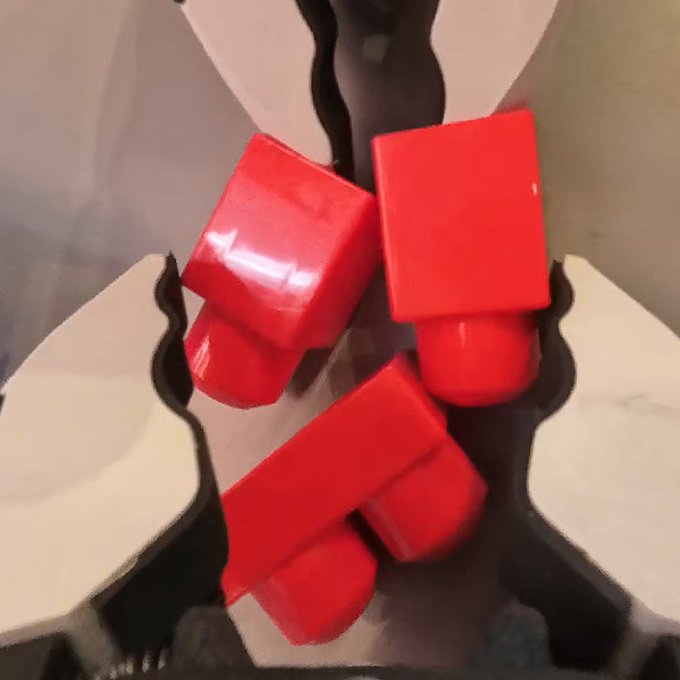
- As seen in the photo, which lies farther from the camera: the point at <186, 166> or the point at <440, 160>?
- The point at <186, 166>
- Give an estimate of the distance between the point at <392, 187> and the point at <440, 160>. A rough figure will do.
- About 1 cm
- Tell me which of the point at <392, 187> and the point at <543, 133> sits nearer to the lens.
- The point at <392, 187>
